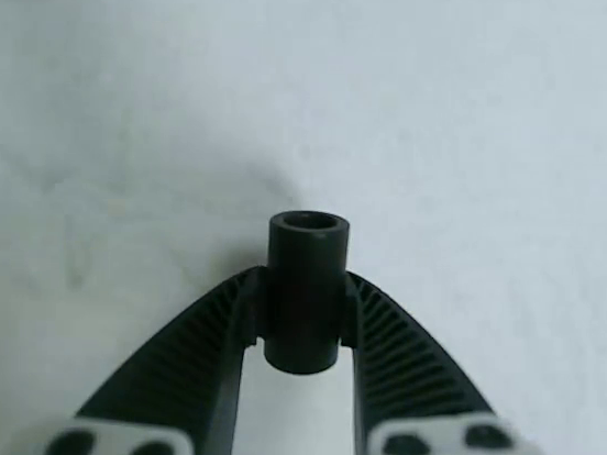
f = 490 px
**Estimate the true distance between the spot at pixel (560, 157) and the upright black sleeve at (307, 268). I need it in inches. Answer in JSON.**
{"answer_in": 3.2}

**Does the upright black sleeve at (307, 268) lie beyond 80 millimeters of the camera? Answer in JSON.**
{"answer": true}

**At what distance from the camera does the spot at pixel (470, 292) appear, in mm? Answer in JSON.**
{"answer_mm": 145}

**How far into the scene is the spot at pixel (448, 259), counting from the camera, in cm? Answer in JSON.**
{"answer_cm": 14.4}

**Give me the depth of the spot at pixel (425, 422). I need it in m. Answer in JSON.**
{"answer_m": 0.079}

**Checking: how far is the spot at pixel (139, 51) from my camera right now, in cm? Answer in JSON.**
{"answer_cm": 14.3}

